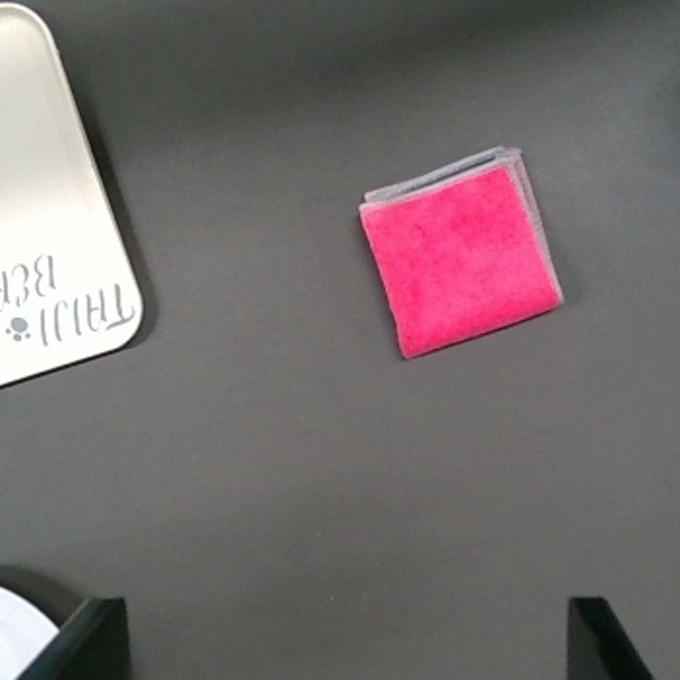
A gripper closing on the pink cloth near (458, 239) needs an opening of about 0.119 m.
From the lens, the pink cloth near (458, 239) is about 0.530 m away.
